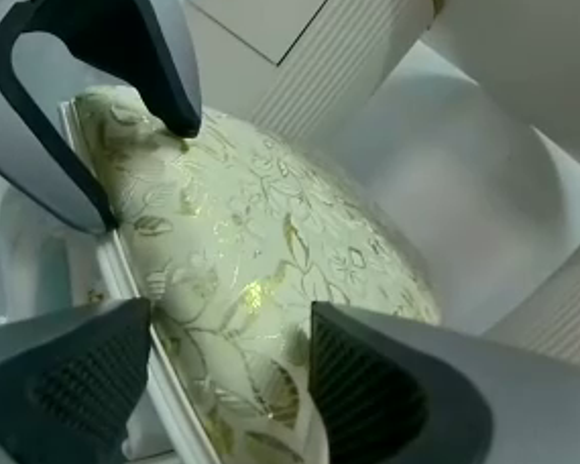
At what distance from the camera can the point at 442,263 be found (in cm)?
75.4

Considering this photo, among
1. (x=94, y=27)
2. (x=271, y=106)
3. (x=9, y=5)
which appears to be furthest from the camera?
(x=271, y=106)

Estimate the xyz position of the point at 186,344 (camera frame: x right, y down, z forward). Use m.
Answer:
(-0.035, 0.040, 0.104)

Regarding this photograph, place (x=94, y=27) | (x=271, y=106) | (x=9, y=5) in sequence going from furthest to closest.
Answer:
(x=271, y=106), (x=94, y=27), (x=9, y=5)

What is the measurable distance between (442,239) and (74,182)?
0.797 m

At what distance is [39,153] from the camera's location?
3.27 inches

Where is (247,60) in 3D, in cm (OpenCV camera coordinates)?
(-5.4, -23.4, 37.3)

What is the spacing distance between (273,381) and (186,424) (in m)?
0.033

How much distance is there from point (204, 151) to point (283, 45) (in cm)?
31.1

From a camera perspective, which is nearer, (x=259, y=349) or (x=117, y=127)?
(x=259, y=349)

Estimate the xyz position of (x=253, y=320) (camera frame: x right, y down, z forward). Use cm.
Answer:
(-1.2, 3.2, 11.2)

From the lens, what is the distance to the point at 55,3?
0.277ft

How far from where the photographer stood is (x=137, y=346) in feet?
0.296

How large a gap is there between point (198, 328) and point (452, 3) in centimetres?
57.3

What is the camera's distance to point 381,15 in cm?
35.9

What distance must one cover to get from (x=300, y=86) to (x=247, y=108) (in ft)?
0.274

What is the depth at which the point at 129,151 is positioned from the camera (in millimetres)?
132

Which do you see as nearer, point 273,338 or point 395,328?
point 395,328

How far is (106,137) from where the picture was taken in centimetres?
13.2

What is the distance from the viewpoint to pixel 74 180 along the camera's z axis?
0.097 metres

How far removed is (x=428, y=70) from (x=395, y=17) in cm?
42.2

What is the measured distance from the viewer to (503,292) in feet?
2.245

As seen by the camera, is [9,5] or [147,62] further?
[147,62]
